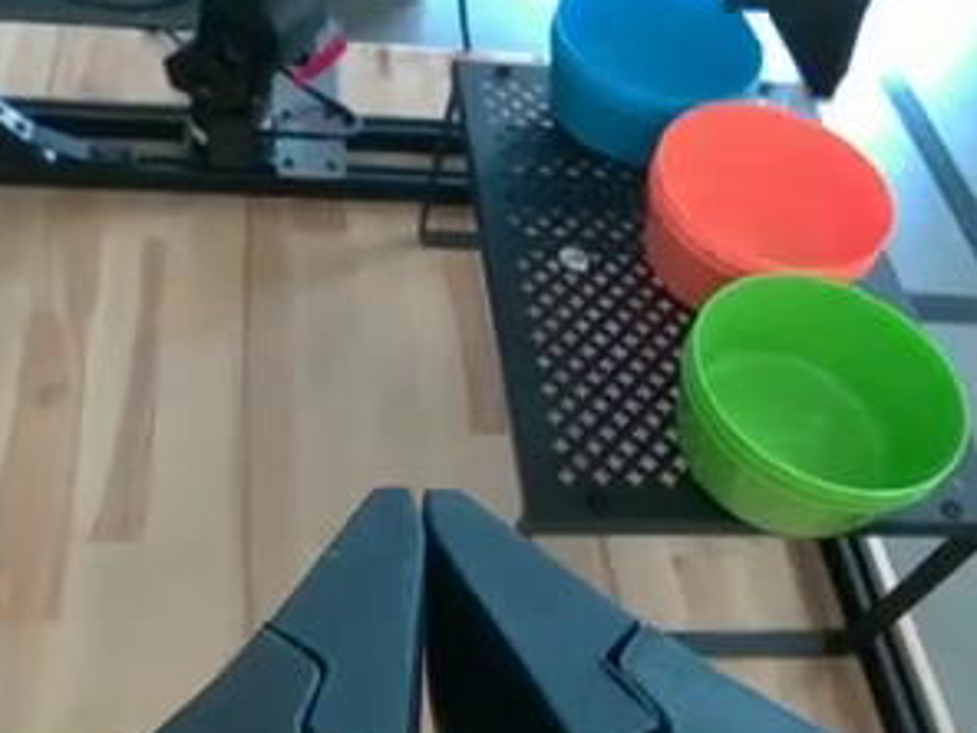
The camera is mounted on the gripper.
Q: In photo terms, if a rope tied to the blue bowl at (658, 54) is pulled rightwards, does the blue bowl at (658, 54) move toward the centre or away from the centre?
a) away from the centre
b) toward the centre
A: a
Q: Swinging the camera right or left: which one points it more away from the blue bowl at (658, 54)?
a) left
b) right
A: a
